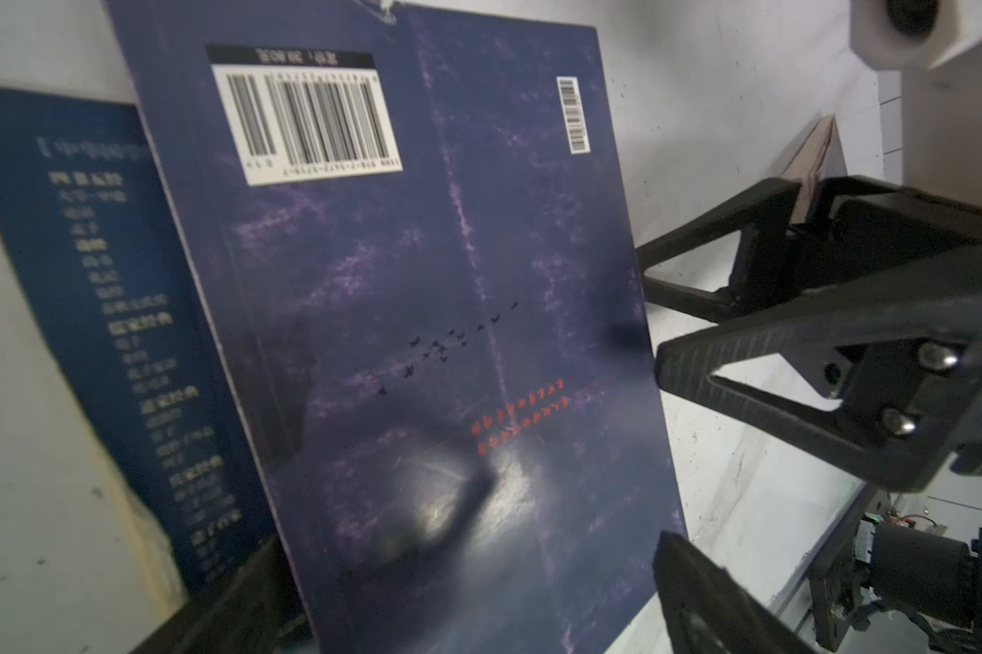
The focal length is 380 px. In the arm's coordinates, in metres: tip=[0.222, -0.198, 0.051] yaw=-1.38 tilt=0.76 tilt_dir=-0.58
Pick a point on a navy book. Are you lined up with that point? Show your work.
Navy book: at (390, 166)
Spot straight below the gripper: (443, 535)
Gap right in the image ≈ -0.017 m
Gap up in the image ≈ 0.092 m
Image right, in the arm's axes = (cos(yaw), sin(yaw)) = (cos(-1.38), sin(-1.38)) = (0.190, -0.982)
Image up, in the arm's axes = (-sin(yaw), cos(yaw)) = (0.982, 0.190)
Move = gap right × image right + gap up × image up = -0.017 × (0.190, -0.982) + 0.092 × (0.982, 0.190) = (0.087, 0.034) m
Target = tip + move = (0.222, -0.198) + (0.087, 0.034) = (0.309, -0.164) m
Length of the move = √(0.087² + 0.034²) = 0.093 m
Lined up (within 0.02 m)? 0.093 ≥ 0.02, so no
